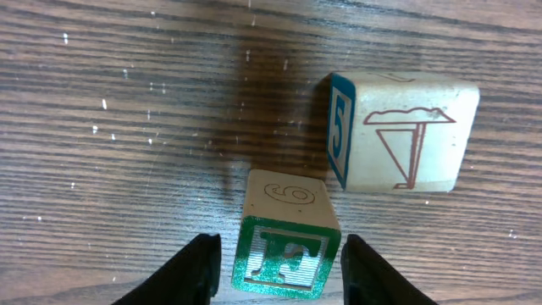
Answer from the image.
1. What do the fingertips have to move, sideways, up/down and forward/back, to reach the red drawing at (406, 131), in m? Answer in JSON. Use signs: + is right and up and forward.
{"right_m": 0.035, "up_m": 0.047, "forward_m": -0.006}
